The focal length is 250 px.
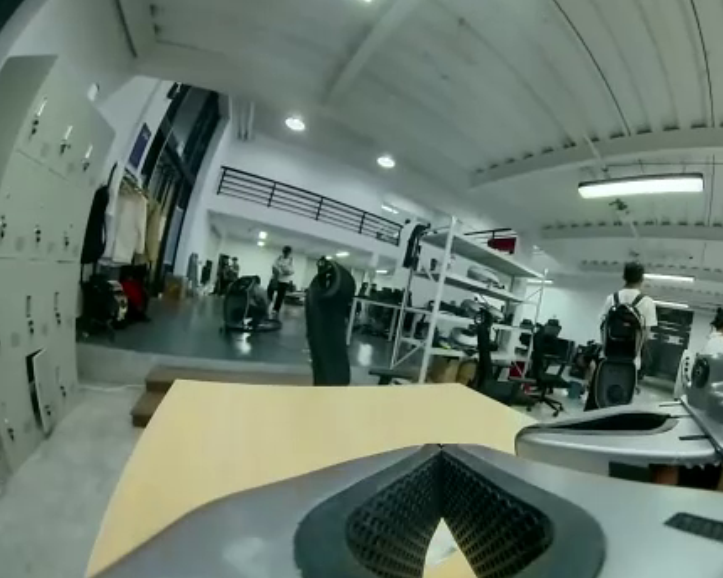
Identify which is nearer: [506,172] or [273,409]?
[273,409]

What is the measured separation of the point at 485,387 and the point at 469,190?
245.2cm

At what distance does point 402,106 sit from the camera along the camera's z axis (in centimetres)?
216.3

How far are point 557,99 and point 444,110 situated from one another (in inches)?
38.04

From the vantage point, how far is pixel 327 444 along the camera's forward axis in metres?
0.451

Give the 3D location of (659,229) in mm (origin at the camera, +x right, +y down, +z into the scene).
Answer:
(3792, -997, 1908)

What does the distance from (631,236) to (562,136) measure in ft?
6.922

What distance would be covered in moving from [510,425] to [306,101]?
9.180 feet

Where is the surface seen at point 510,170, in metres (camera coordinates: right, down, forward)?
(1.535, -1.366, 2.384)

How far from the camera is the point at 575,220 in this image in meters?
2.925

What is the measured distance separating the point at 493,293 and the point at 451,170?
158.4 cm

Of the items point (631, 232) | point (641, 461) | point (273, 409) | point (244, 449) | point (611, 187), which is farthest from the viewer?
point (631, 232)

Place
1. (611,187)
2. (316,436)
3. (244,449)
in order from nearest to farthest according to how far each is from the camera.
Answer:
(244,449)
(316,436)
(611,187)

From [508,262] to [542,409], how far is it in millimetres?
1996

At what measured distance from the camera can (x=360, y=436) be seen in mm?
494

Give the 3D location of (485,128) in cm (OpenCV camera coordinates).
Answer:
(106.0, -157.1, 205.6)

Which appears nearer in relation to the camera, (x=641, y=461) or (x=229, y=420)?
(x=641, y=461)

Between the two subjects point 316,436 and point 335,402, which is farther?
point 335,402

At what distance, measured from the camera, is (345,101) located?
2.233 m

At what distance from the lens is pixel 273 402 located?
60.2 centimetres

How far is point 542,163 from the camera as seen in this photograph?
6.641 ft

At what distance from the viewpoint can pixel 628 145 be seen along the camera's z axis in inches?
48.77

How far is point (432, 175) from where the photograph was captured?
9.197ft
